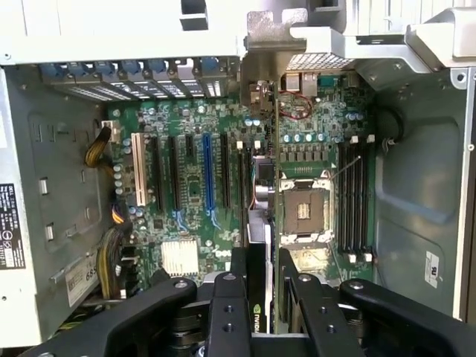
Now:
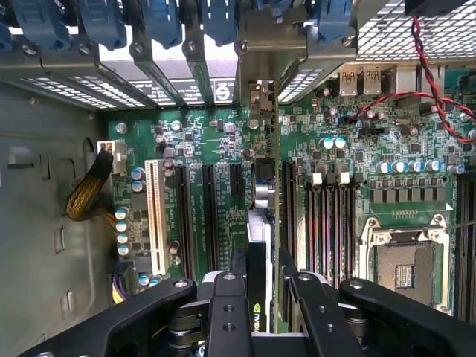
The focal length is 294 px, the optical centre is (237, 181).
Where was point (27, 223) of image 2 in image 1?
[66, 163]
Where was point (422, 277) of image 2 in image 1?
[316, 211]
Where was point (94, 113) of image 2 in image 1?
[99, 103]
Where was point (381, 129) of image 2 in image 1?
[286, 113]
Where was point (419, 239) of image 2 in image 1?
[313, 186]
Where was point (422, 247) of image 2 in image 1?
[315, 191]
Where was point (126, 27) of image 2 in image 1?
[115, 64]
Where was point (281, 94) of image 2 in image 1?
[210, 92]
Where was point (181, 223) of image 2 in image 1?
[156, 174]
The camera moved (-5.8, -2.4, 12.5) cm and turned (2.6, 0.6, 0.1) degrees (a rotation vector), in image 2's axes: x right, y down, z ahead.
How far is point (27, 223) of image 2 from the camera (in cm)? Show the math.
Match in image 1: (66, 163)
Lens distortion: small
With the camera's turn undone = (66, 163) rotated by (-2.6, -0.6, -0.1) degrees = (62, 177)
Parallax in y = 177 − 223 = -46 px
Pixels from centre = 177 − 181 = -4 px
Depth = (focal length × move down − pixels from centre × move ahead) ÷ parallax = (294 × (-2.4) − (-4) × 12.5) ÷ (-46) = (-705.6 − (-50)) ÷ (-46) = -655.6 ÷ (-46) = 14.3 cm
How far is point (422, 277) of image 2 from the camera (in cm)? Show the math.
Match in image 1: (316, 211)
Lens distortion: small
With the camera's turn undone = (316, 211) rotated by (-2.6, -0.6, -0.1) degrees = (313, 224)
Parallax in x = 313 − 422 = -109 px
Pixels from centre = 313 − 237 = 76 px
Depth = (focal length × move right − pixels from centre × move ahead) ÷ parallax = (294 × (-5.8) − 76 × 12.5) ÷ (-109) = (-1705.2 − 950) ÷ (-109) = -2655.2 ÷ (-109) = 24.4 cm
